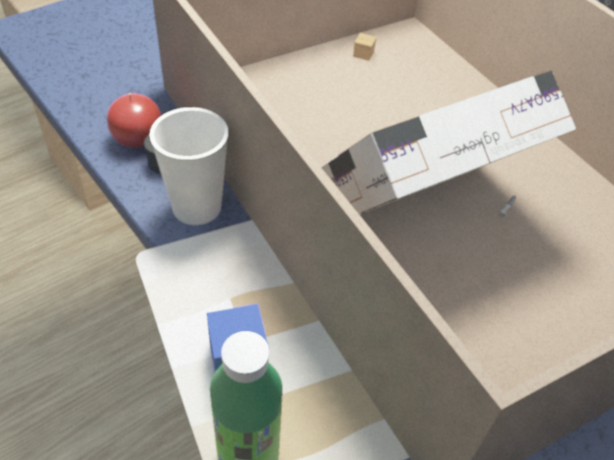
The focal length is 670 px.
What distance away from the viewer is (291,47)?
0.918 m

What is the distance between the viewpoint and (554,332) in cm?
64.4

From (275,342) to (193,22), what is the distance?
0.327m

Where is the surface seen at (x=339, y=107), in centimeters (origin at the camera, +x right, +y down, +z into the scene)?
(4.1, -15.5, 84.9)

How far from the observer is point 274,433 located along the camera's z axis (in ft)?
1.597

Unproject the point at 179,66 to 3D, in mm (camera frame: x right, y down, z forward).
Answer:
(-146, -188, 765)

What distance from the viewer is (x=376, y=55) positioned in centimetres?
92.9

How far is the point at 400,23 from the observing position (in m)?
0.986

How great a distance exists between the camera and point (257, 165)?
0.643 m

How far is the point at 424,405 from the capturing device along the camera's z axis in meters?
0.498

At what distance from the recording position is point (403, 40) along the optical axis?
0.956 m

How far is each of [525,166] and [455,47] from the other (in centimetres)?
23.7

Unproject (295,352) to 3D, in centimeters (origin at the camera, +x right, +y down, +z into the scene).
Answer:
(-1.1, 11.2, 61.6)

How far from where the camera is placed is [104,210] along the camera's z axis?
76.39 inches
